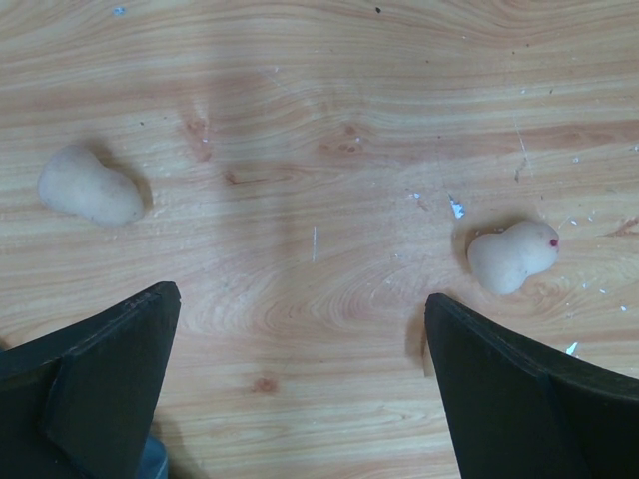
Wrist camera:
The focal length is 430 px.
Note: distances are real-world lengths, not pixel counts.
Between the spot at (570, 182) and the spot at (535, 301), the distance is 8.2 cm.
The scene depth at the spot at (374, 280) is 28.3 cm.
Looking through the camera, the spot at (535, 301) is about 29.5 cm away.
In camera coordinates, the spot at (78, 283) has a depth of 26.7 cm.
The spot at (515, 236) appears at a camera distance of 25.7 cm.
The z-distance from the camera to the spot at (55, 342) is 8.8 cm.
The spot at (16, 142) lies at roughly 24.7 cm from the camera.
